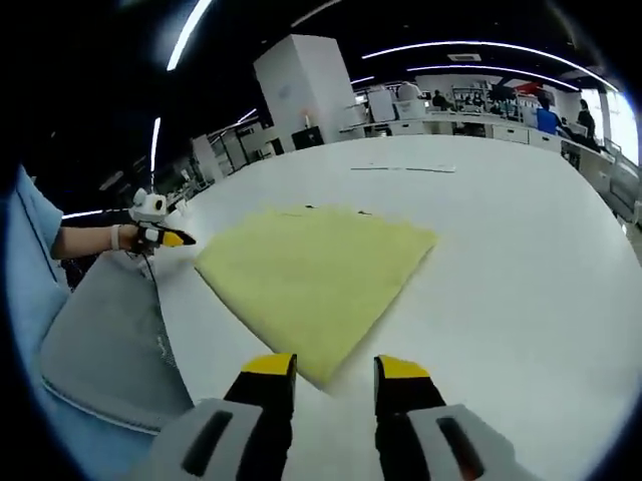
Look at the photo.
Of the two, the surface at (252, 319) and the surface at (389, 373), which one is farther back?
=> the surface at (252, 319)
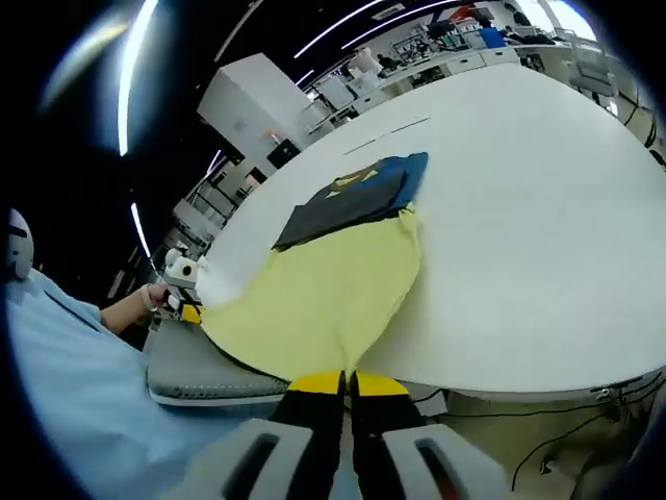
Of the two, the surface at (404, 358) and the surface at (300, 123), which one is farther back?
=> the surface at (300, 123)
